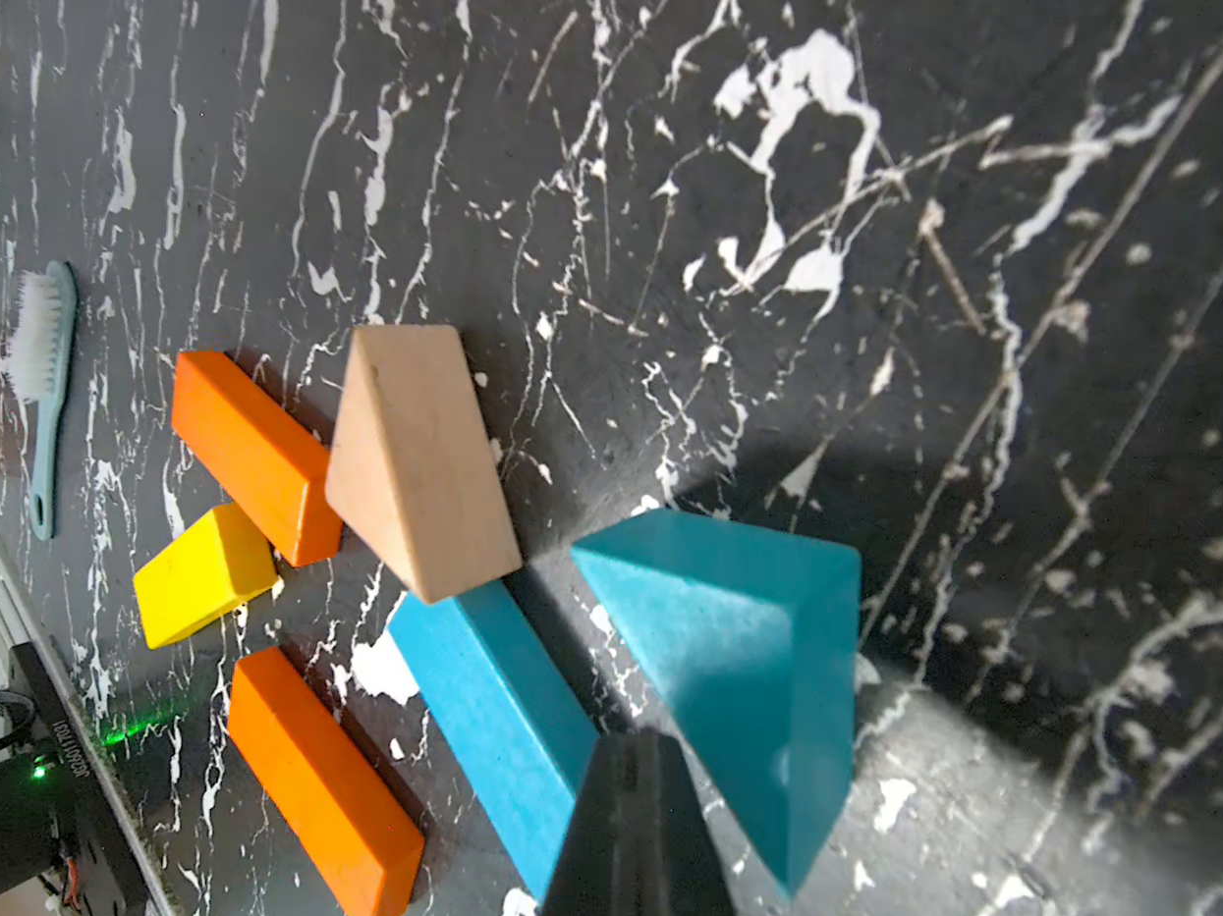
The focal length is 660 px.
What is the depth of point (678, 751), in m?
0.09
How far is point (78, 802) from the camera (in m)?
0.35
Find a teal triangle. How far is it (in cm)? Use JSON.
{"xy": [732, 603], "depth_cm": 9.3}
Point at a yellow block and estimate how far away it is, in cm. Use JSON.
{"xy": [214, 570], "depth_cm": 22.5}
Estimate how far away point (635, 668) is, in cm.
14.1
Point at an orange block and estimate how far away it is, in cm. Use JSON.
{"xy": [339, 808], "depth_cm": 18.9}
